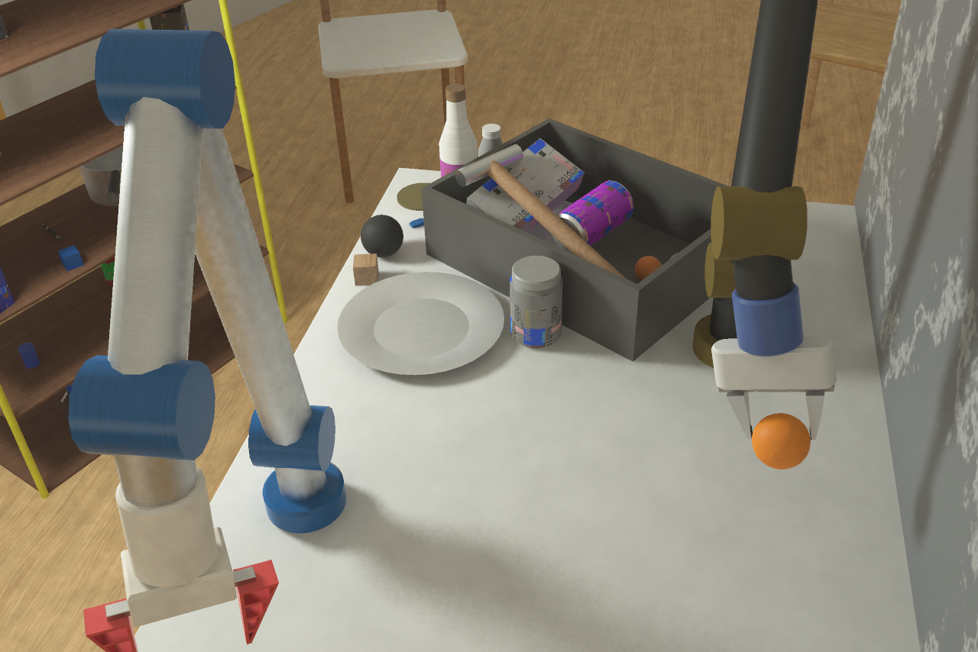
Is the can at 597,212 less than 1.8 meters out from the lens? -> Yes.
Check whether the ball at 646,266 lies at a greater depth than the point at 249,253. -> Yes.
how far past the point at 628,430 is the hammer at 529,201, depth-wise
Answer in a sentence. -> Behind the point at 628,430, at a greater camera distance, sits the hammer at 529,201, by 0.19 meters.
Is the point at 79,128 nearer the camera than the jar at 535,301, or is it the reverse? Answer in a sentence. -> Of the point at 79,128 and the jar at 535,301, the one in front from the camera's view is the jar at 535,301.
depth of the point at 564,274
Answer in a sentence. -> Looking through the camera, the point at 564,274 is about 1.36 meters away.
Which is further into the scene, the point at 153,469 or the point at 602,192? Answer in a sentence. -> Between the point at 153,469 and the point at 602,192, the greater distance from the camera belongs to the point at 602,192.
